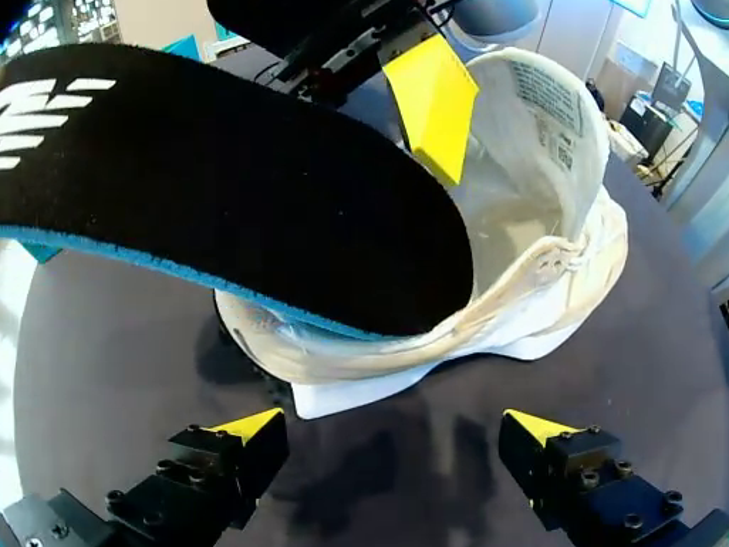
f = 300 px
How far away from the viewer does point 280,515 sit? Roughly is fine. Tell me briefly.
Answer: 5 inches, roughly.
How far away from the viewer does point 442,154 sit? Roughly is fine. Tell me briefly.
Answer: 3 inches, roughly.
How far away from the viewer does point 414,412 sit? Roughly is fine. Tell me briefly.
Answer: 6 inches, roughly.
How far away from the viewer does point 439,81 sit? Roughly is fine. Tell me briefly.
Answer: 3 inches, roughly.
